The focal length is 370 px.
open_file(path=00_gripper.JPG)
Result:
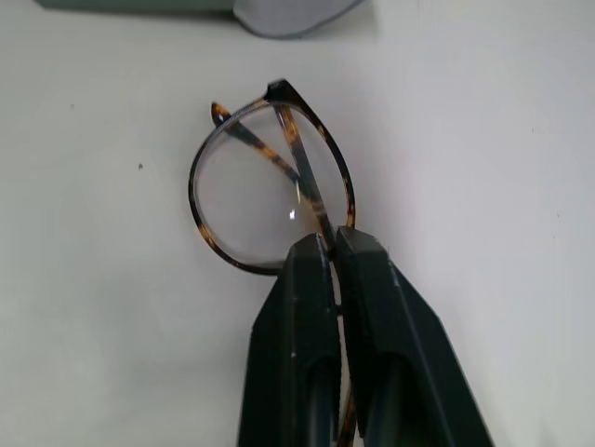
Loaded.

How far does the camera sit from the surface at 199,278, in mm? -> about 108 mm
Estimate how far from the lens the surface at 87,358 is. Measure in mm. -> about 93 mm
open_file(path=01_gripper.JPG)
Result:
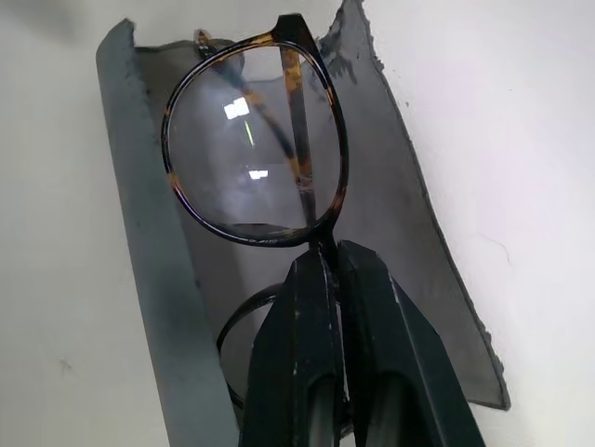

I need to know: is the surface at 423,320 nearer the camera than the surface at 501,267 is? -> yes
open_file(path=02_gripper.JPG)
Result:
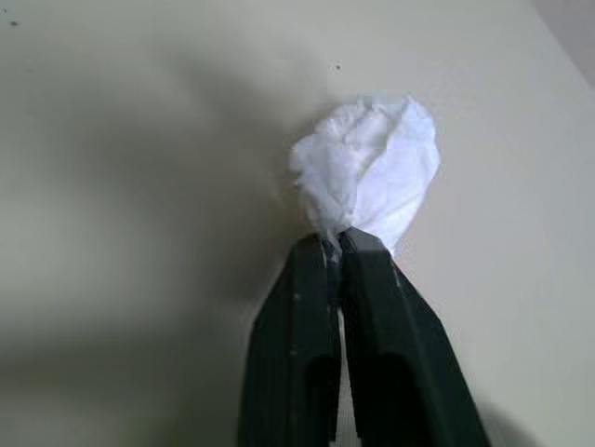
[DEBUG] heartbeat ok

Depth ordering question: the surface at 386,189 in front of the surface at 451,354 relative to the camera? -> no
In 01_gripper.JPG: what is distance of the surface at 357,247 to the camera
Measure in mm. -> about 87 mm
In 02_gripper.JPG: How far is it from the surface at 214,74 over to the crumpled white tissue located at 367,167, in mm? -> about 56 mm
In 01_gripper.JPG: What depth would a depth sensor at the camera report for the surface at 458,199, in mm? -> about 187 mm
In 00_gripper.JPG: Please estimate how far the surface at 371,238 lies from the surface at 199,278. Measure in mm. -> about 52 mm
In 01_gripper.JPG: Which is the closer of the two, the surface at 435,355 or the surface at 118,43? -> the surface at 435,355
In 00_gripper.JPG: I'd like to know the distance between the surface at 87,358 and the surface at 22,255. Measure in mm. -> about 31 mm
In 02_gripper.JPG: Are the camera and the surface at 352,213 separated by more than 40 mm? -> yes
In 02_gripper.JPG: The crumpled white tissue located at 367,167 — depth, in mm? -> about 98 mm
